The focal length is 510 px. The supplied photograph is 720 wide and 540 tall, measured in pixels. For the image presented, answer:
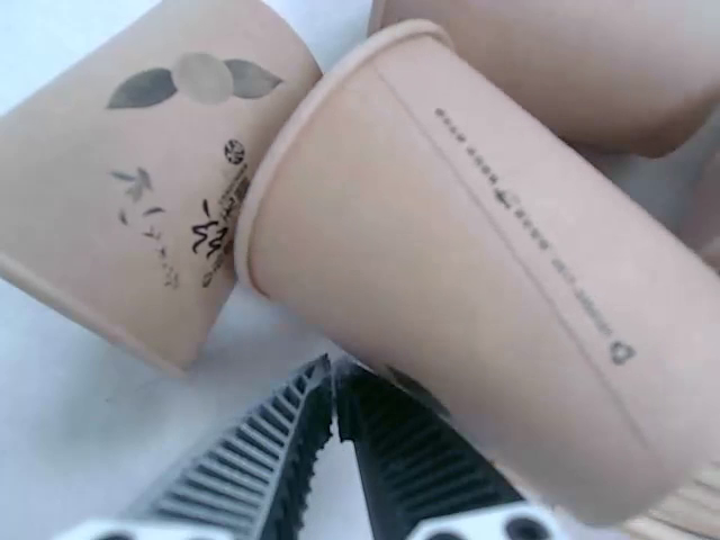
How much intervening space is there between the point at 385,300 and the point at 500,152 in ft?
0.118

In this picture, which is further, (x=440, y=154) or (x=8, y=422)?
(x=8, y=422)

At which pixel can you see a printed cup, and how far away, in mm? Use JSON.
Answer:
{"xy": [135, 190], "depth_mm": 103}

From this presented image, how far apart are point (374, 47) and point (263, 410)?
77 mm

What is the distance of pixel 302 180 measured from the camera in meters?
0.101

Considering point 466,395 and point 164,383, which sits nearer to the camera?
point 466,395

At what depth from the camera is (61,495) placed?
0.579 feet

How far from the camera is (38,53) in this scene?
0.216 metres

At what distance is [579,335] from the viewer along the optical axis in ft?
0.290

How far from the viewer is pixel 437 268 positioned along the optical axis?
0.312ft

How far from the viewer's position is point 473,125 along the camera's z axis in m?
0.098

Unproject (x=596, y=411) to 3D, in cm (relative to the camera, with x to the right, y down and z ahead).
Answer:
(4.1, 2.4, 8.9)

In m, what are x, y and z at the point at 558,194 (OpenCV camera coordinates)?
(0.037, -0.015, 0.095)

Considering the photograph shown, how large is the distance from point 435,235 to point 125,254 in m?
0.062

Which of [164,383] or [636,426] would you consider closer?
[636,426]

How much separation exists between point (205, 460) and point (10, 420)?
0.452 feet

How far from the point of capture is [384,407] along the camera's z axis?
112 millimetres

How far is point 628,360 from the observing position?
8.7 cm
